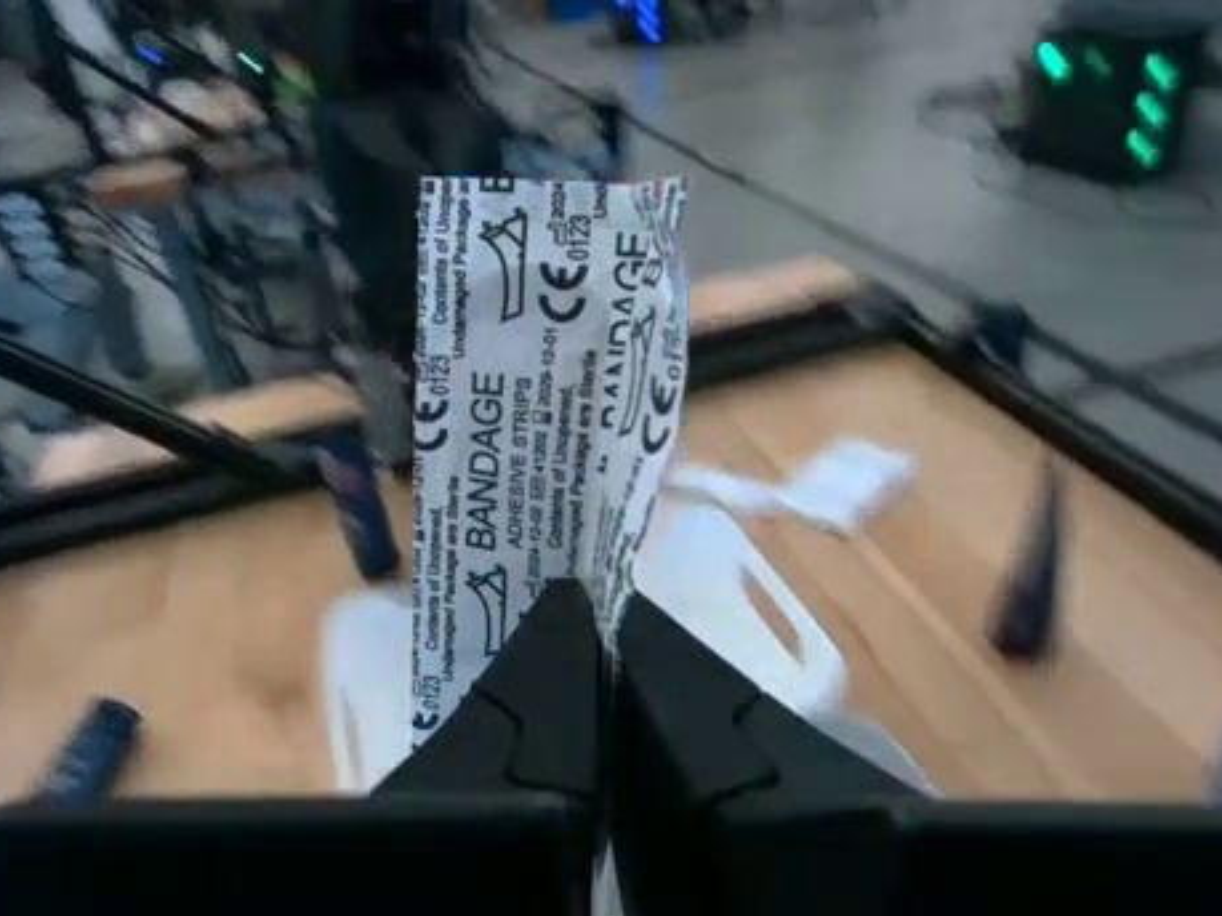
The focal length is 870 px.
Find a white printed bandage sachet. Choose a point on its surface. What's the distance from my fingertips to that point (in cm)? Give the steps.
Where the fingertips would meet: pixel (598, 624), depth: about 10.9 cm
White printed bandage sachet: pixel (552, 264), depth: about 9.5 cm
Ahead = object depth - fingertip depth = 9.5 - 10.9 = -1.4 cm
Right of the fingertips: about -0.6 cm
Down from the fingertips: about -4.2 cm
Distance = sqrt(ahead^2 + right^2 + down^2) = sqrt((-1.4)^2 + (-0.6)^2 + (-4.2)^2) = 4.5 cm
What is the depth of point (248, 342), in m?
1.98
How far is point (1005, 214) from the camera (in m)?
2.94
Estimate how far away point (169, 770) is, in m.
0.44
